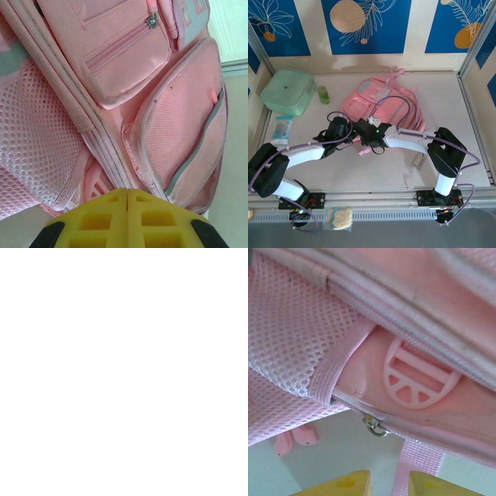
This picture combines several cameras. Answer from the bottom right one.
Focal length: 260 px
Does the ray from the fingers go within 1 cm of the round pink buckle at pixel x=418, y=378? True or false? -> false
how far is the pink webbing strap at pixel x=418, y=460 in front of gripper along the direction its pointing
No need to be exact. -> 4 cm forward.
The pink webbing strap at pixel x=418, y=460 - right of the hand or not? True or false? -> true
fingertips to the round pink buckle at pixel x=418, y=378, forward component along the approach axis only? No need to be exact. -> Something like 3 cm.
